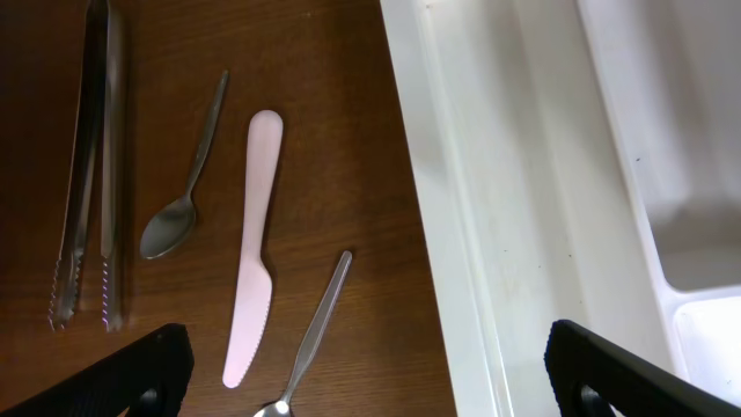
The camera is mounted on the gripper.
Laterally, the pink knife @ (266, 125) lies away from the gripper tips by 7 cm to the left.
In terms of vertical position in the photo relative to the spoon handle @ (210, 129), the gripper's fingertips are further down.
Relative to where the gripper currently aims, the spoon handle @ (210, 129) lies 11 cm to the left and 1 cm up.
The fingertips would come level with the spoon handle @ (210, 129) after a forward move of 18 cm.
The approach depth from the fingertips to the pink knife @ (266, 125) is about 17 cm.
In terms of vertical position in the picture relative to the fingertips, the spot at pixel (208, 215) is further up.
